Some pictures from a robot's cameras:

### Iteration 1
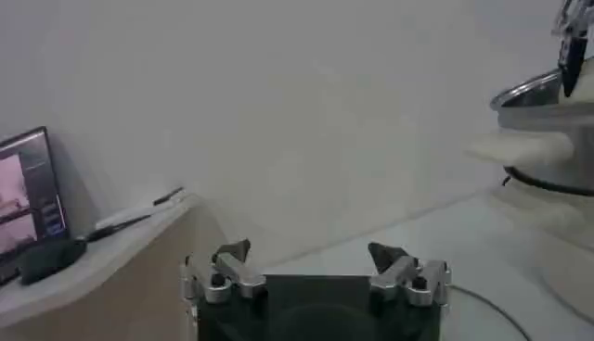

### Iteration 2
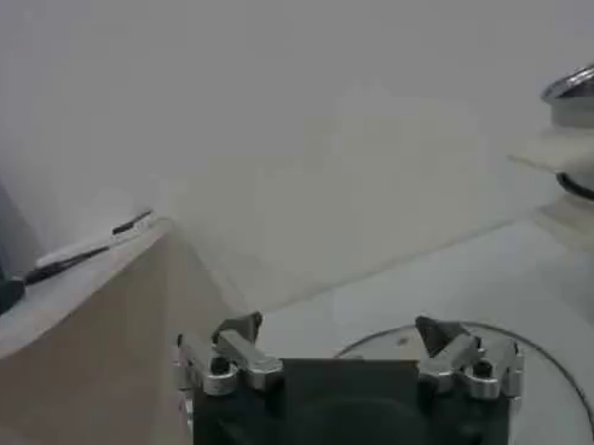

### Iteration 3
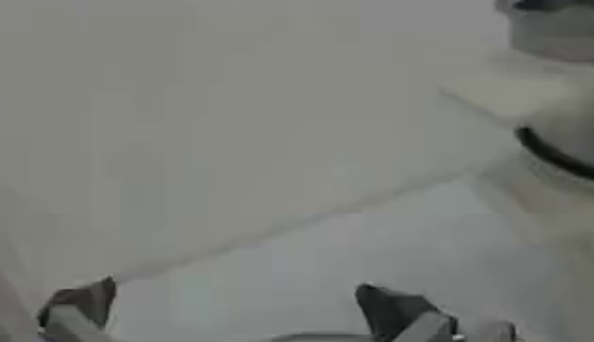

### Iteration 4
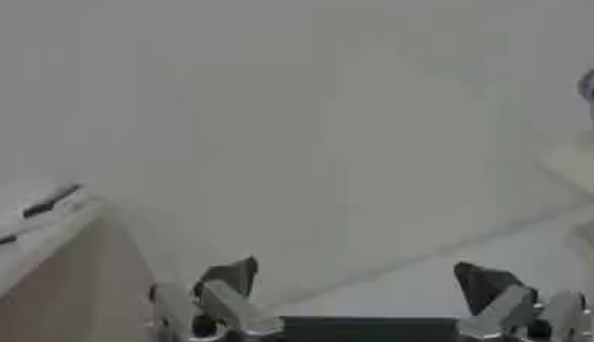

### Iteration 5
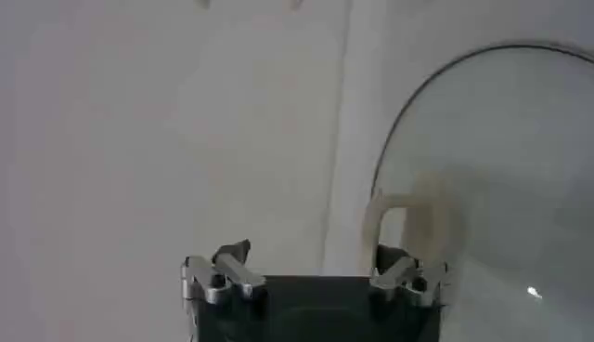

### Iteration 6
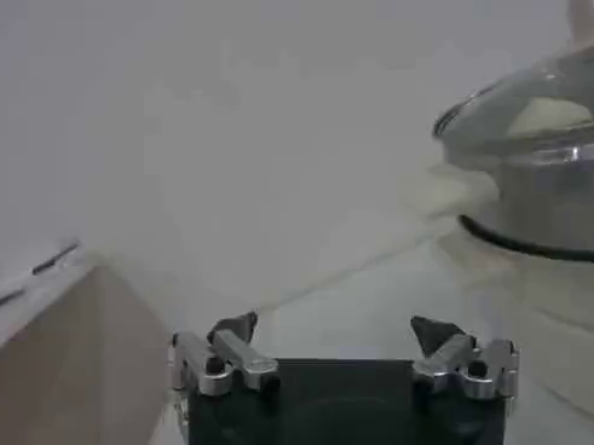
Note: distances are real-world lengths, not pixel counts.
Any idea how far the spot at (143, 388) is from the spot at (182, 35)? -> 57.2 cm.
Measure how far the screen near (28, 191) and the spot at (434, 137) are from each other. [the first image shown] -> 81.4 cm.
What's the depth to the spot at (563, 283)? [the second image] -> 43.0 cm.
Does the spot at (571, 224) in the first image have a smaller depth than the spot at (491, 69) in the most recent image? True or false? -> True.
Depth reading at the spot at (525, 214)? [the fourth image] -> 62.7 cm.
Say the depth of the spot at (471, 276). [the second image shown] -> 52.3 cm.
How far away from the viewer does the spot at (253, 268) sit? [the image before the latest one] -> 54.4 cm.
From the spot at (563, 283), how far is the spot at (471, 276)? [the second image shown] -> 11.4 cm.
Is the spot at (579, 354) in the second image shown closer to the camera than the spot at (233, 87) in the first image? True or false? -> True.
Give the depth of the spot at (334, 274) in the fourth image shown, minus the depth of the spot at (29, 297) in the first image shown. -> 32.6 cm.
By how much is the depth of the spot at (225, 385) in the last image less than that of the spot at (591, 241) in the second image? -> 13.7 cm.
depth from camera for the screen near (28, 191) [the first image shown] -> 60.7 cm.
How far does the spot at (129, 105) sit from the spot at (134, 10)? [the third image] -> 9.2 cm.
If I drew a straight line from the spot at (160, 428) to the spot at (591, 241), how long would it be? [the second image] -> 75.7 cm.
